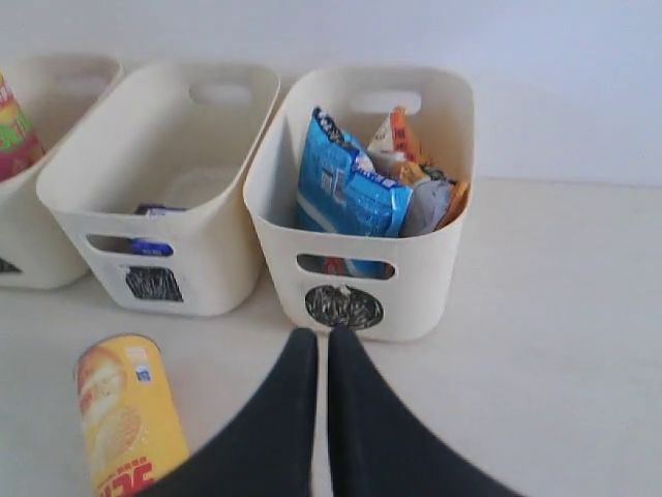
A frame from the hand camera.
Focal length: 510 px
Q1. I'd like the distance from the camera to pixel column 633, row 438. Give it in cm.
A1. 38.7 cm

Q2. I'd like the distance from the camera to pixel column 186, row 356. Give it in cm.
A2. 48.3 cm

Q3. I'd like the distance from the camera to the orange bag located at column 399, row 136. Give it in cm.
A3. 49.3 cm

